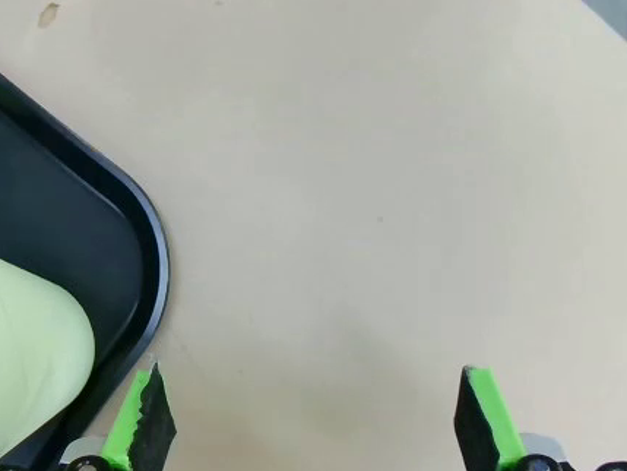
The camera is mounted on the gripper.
Judging by eye, point <69, 133> is 231 mm from the camera.
The camera sees point <243, 145> at a depth of 258 mm.
In this image, the depth of point <447, 467> is roughly 248 mm.
Going straight from point <243, 145> to point <32, 465> covers 190 mm.
Point <620, 266> sits 283 mm from the camera.
The camera depth at point <528, 65> is 294 mm.
Judging by eye, point <32, 465> is 215 mm from the camera.
